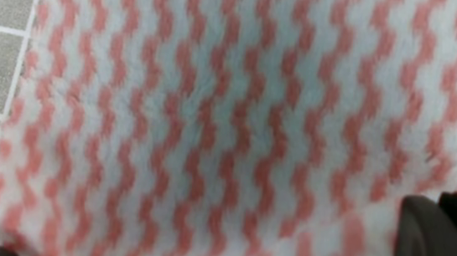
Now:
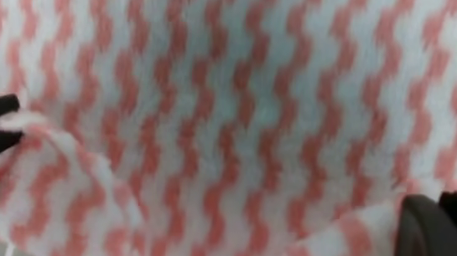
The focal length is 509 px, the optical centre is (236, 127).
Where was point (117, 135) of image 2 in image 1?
[177, 116]
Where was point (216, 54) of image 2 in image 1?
[266, 43]
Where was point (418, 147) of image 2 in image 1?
[451, 125]
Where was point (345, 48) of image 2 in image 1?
[384, 37]
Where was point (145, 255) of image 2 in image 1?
[203, 221]
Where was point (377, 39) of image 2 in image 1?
[413, 29]
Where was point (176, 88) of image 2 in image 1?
[230, 73]
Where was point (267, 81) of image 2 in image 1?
[313, 67]
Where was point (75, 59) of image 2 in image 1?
[140, 49]
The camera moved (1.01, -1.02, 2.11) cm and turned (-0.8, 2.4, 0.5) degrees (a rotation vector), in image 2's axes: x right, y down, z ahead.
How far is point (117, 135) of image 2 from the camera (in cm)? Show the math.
Match in image 1: (177, 116)
Lens distortion: small
Without the rotation = (177, 116) rotated by (0.8, -2.4, -0.5) degrees = (155, 109)
Shift in x = 155 − 117 = 38 px
Pixels from centre = 155 − 236 = -81 px
Depth = (focal length × move right − pixels from centre × move ahead) ÷ shift = (509 × 1.01 − (-81) × 2.11) ÷ 38 = (514.09 − (-170.91)) ÷ 38 = 685 ÷ 38 = 18.0 cm
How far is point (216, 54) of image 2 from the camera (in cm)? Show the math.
Match in image 1: (266, 43)
Lens distortion: small
Without the rotation = (266, 43) rotated by (0.8, -2.4, -0.5) degrees = (244, 36)
Shift in x = 244 − 216 = 28 px
Pixels from centre = 244 − 236 = 8 px
Depth = (focal length × move right − pixels from centre × move ahead) ÷ shift = (509 × 1.01 − 8 × 2.11) ÷ 28 = (514.09 − 16.88) ÷ 28 = 497.21 ÷ 28 = 17.8 cm
